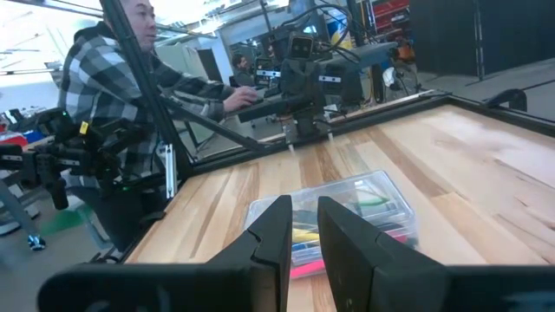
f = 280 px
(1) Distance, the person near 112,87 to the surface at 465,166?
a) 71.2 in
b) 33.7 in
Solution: b) 33.7 in
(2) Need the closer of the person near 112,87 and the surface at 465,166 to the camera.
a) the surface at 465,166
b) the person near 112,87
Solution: a) the surface at 465,166
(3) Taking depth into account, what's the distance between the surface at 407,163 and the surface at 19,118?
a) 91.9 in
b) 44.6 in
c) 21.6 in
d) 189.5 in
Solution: d) 189.5 in
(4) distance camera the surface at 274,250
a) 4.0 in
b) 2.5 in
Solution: b) 2.5 in
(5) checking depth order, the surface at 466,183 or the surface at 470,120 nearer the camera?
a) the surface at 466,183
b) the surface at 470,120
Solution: a) the surface at 466,183
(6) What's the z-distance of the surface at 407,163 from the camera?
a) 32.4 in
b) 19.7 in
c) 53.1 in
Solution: b) 19.7 in
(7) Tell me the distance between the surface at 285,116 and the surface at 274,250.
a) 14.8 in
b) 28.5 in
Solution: b) 28.5 in
